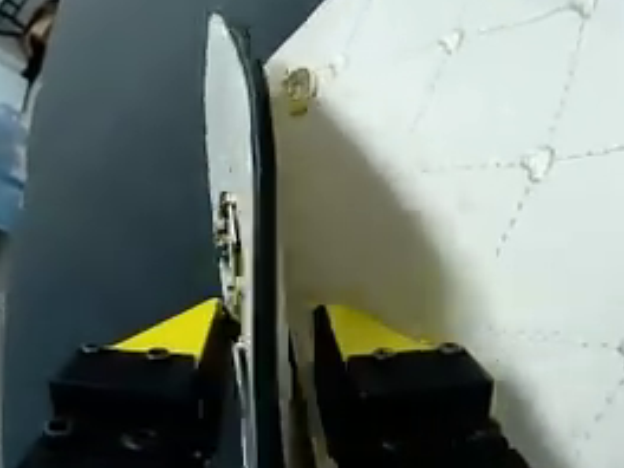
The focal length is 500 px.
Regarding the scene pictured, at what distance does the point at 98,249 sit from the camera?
1.079 ft

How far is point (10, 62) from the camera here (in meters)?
4.20

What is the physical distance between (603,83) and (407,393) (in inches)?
3.05

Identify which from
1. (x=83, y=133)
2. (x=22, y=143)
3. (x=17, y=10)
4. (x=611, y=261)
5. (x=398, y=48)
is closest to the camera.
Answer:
(x=611, y=261)

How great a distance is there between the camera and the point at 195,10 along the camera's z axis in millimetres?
370

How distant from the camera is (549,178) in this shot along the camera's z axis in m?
0.10

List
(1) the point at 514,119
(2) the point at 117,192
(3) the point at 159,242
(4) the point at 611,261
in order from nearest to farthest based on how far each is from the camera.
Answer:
(4) the point at 611,261 < (1) the point at 514,119 < (3) the point at 159,242 < (2) the point at 117,192

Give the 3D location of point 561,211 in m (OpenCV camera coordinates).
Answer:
(0.055, -0.003, 0.101)

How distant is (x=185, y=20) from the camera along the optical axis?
0.38m

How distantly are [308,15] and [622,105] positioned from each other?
209 millimetres

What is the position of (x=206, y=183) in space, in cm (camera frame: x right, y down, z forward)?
(-5.7, -2.7, 26.7)

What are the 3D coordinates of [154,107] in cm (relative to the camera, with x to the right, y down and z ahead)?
(-11.6, -9.2, 34.9)

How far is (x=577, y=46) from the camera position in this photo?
10.1 cm

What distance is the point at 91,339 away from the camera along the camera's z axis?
29.3 cm

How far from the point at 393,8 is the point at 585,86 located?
74 mm

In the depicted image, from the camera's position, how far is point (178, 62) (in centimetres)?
35.2

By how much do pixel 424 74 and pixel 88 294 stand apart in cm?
26.8

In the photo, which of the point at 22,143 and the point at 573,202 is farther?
the point at 22,143

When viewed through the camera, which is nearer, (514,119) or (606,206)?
(606,206)

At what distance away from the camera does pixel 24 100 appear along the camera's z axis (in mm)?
4065

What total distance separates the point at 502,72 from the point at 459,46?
1.7cm

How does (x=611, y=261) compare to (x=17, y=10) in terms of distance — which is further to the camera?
(x=17, y=10)

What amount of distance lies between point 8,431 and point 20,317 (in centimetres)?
10.6
